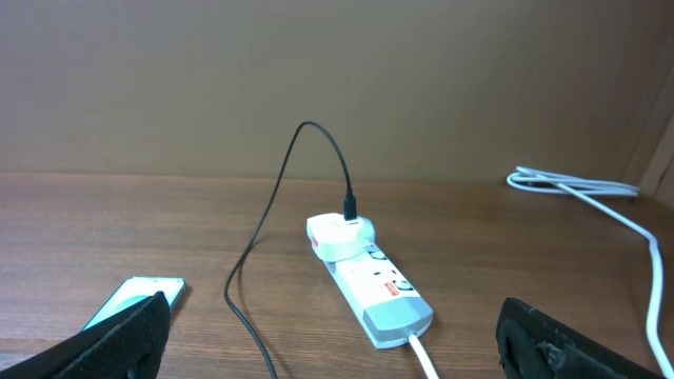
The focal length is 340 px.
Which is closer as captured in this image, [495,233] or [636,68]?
[495,233]

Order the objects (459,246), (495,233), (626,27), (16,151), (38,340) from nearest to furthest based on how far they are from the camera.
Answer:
(38,340)
(459,246)
(495,233)
(626,27)
(16,151)

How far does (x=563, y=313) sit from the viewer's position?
350 millimetres

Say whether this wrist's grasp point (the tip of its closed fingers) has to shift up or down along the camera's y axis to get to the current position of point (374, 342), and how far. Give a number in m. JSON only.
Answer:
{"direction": "down", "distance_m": 0.105}

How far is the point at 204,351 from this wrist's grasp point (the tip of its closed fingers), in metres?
0.26

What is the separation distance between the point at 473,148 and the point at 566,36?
0.22m

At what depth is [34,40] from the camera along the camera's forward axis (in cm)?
55.9

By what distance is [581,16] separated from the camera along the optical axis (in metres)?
0.53

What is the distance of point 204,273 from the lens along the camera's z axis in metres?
0.40

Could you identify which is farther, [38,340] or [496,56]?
[496,56]

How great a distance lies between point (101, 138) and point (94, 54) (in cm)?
15.0

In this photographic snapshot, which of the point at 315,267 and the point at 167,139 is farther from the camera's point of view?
the point at 167,139

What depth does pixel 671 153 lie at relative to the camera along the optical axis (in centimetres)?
59.2

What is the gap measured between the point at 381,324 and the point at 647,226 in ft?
1.62

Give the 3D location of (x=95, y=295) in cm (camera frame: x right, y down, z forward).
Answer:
(-25.3, 11.3, 35.9)

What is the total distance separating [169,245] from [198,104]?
0.27 metres

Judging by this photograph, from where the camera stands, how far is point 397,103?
0.59 metres

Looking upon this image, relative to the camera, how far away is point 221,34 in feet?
1.80

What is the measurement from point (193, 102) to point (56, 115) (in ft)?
0.84

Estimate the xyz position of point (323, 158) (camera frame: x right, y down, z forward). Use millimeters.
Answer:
(-18, -56, 640)

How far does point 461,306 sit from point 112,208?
0.52 meters

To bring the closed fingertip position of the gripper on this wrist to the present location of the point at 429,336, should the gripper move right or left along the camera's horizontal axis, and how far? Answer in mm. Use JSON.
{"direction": "right", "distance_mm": 90}

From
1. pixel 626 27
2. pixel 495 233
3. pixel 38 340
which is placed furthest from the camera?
pixel 626 27

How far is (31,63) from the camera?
0.57 meters

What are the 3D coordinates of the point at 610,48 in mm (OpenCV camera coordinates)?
(448, -226, 548)

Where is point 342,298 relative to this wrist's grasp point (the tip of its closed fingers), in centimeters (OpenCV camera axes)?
(1.0, 8.2, 26.9)

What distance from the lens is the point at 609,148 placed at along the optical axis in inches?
24.46
